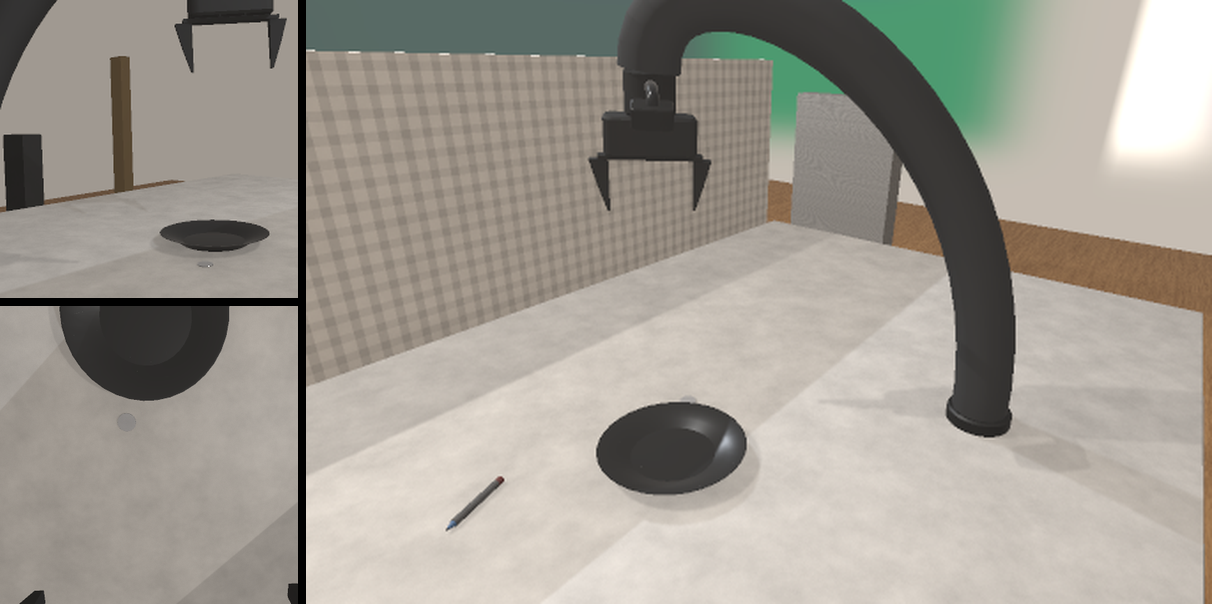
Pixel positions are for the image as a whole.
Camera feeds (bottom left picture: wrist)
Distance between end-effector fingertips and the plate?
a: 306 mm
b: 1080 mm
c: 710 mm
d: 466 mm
a
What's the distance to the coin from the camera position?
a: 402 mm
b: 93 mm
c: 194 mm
a
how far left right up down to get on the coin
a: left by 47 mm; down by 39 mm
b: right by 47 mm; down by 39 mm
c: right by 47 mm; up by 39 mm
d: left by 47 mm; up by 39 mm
d
